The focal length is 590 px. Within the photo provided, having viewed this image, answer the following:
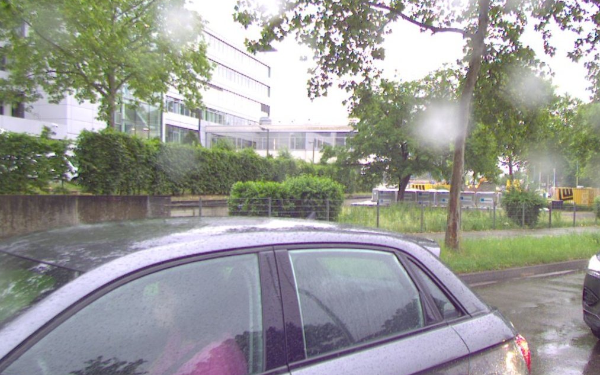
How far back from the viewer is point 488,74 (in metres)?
15.2

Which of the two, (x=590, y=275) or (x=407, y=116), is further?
(x=407, y=116)

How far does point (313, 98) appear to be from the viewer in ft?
47.6

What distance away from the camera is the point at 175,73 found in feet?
112

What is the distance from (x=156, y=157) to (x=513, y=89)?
39.2ft

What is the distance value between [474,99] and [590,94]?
1004cm

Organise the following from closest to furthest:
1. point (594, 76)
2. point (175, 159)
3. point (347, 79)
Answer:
point (347, 79) → point (175, 159) → point (594, 76)

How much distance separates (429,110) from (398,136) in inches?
109

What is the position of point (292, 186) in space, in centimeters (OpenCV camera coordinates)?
(-24, -5, 2243)

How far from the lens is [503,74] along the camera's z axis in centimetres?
1733

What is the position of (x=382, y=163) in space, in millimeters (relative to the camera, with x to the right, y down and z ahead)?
(4722, -1288, 33000)

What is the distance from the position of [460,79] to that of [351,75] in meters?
3.25

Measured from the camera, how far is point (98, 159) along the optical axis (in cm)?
1799

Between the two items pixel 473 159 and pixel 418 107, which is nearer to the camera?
pixel 473 159

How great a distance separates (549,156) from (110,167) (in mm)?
43055

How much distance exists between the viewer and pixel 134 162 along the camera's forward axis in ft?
62.6

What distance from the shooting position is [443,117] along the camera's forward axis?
18386 mm

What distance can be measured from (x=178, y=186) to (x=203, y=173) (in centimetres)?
193

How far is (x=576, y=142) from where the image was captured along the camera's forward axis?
1071 inches

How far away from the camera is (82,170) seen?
57.5 ft

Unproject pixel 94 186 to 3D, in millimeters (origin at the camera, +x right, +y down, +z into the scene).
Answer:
(-6043, -14, 17895)

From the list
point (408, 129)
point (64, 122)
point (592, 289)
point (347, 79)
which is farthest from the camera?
point (64, 122)
